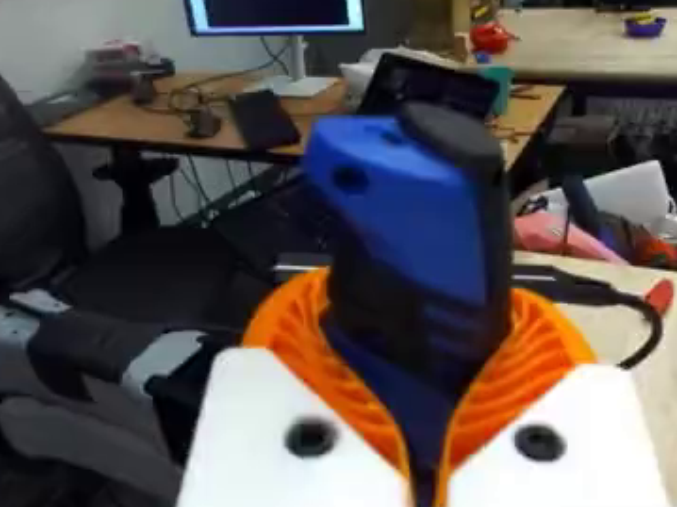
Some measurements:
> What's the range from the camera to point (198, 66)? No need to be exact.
Around 10 feet.
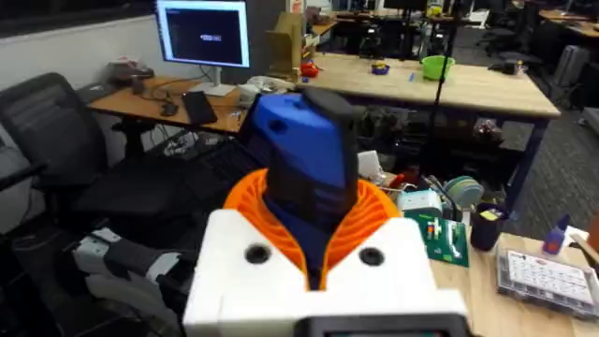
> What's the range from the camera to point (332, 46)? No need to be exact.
Around 17 feet.
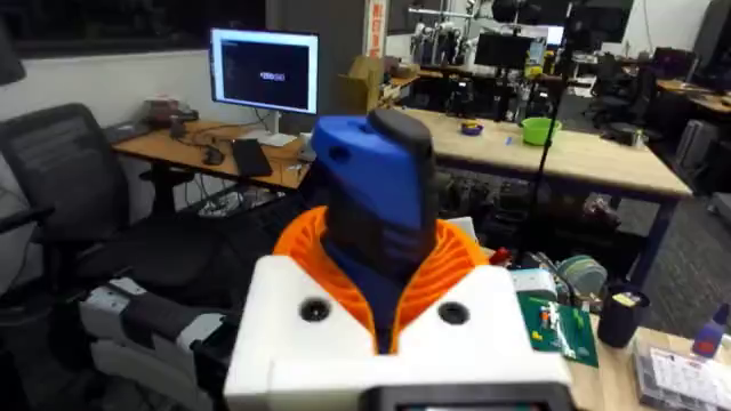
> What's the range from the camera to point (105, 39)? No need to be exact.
Around 7 feet.
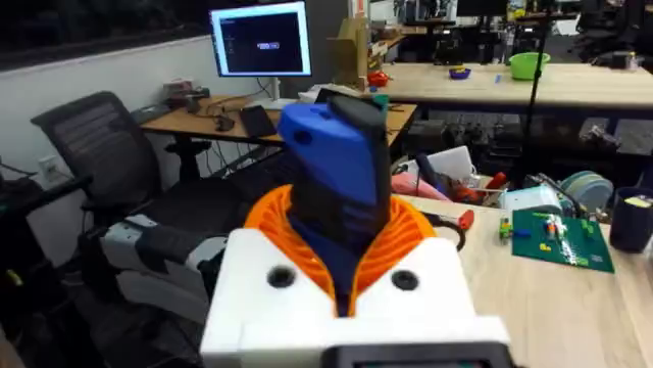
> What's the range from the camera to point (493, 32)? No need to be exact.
Around 16 feet.
